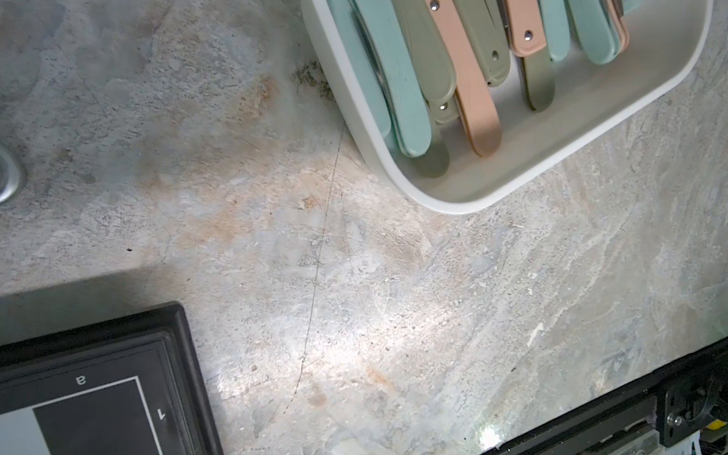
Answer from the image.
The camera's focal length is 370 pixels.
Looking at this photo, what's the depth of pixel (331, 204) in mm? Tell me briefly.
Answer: From the lens, pixel (331, 204) is about 234 mm away.
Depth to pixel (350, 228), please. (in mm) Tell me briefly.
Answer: By my estimate, pixel (350, 228) is 239 mm from the camera.
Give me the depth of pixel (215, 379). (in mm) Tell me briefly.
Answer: In camera coordinates, pixel (215, 379) has a depth of 221 mm.
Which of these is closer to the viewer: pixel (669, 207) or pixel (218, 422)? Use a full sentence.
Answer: In the depth comparison of pixel (669, 207) and pixel (218, 422), the closer one is pixel (218, 422).
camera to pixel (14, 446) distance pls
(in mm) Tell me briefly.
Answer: The z-distance from the camera to pixel (14, 446) is 161 mm.
